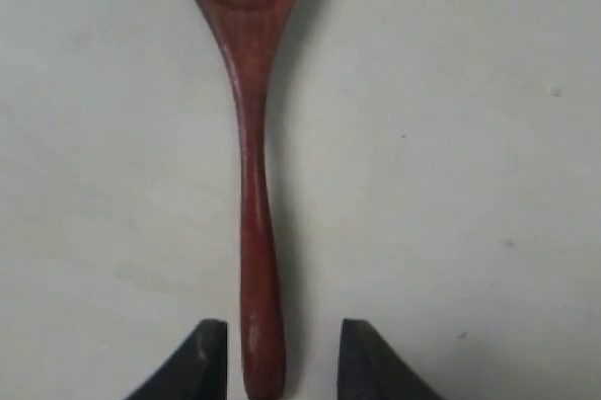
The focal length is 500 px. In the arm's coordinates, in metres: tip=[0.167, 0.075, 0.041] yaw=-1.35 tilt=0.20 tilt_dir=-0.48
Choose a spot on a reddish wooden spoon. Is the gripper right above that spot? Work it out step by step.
Reddish wooden spoon: pixel (246, 25)
Spot straight below the gripper: (269, 296)
Offset right in the image: about -0.007 m
Offset up in the image: about 0.082 m
Image right, in the arm's axes = (cos(yaw), sin(yaw)) = (cos(-1.35), sin(-1.35)) = (0.219, -0.976)
Image up, in the arm's axes = (-sin(yaw), cos(yaw)) = (0.976, 0.219)
Move = offset right * image right + offset up * image up = -0.007 * (0.219, -0.976) + 0.082 * (0.976, 0.219) = (0.078, 0.025) m
Goal = tip + move = (0.167, 0.075) + (0.078, 0.025) = (0.245, 0.100) m
Length of the move = sqrt(0.078^2 + 0.025^2) = 0.082 m
Lined up (within 0.02 m)? 0.082 >= 0.02, so no
